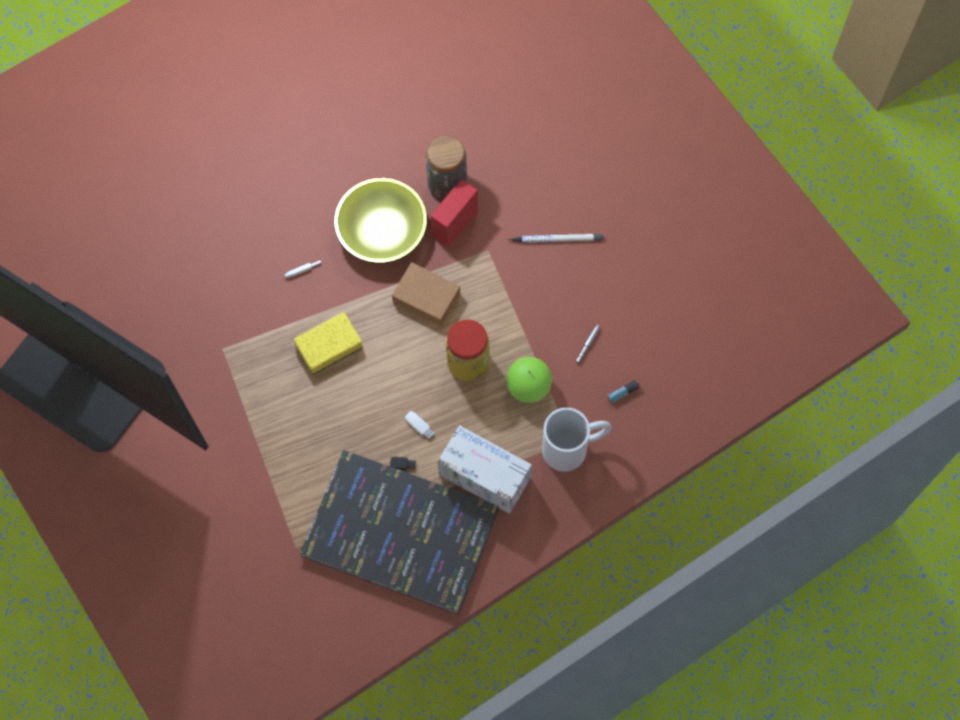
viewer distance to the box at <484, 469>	2.4 m.
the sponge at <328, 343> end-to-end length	0.1 m.
